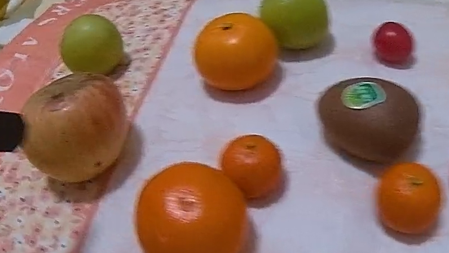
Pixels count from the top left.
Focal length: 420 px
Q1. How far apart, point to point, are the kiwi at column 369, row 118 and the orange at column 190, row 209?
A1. It's about 10.7 centimetres.

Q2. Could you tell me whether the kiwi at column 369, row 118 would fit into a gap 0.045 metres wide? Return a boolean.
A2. false

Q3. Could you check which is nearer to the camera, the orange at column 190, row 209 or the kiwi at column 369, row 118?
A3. The orange, I think.

